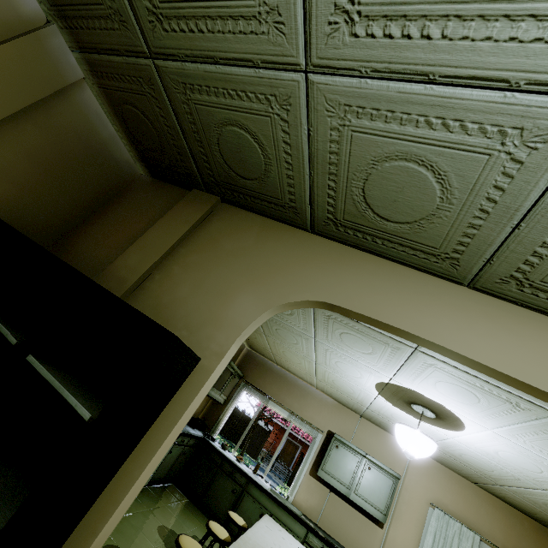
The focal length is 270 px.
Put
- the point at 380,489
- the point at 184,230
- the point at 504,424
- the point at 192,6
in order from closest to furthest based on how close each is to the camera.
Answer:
the point at 192,6, the point at 184,230, the point at 504,424, the point at 380,489

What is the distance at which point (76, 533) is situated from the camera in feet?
3.86

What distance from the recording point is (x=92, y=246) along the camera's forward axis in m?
2.22

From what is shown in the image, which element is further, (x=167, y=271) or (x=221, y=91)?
(x=167, y=271)

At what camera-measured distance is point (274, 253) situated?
1.92 meters

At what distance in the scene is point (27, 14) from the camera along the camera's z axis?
1712mm

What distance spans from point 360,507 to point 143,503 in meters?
3.57

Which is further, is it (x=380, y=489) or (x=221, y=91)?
(x=380, y=489)

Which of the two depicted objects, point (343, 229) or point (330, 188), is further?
point (343, 229)

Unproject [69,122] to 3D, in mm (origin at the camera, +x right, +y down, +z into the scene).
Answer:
(-1562, -1156, 2096)

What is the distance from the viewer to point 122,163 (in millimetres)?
2539

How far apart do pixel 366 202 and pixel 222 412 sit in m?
5.82

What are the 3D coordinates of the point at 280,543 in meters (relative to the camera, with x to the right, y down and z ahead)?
(0.07, 2.82, 2.87)

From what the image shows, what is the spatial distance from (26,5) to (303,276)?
2.41 meters

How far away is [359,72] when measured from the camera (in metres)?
1.07

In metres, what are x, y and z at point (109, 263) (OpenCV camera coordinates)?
(-1.25, -0.08, 2.08)

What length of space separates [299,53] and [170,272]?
1476 millimetres

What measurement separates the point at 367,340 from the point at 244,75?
8.03 feet

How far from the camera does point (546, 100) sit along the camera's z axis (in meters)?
0.85

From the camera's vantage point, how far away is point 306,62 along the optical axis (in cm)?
116

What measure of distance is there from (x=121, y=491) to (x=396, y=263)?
188 cm

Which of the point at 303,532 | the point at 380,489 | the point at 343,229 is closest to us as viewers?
the point at 343,229

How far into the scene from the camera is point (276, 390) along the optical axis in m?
6.04
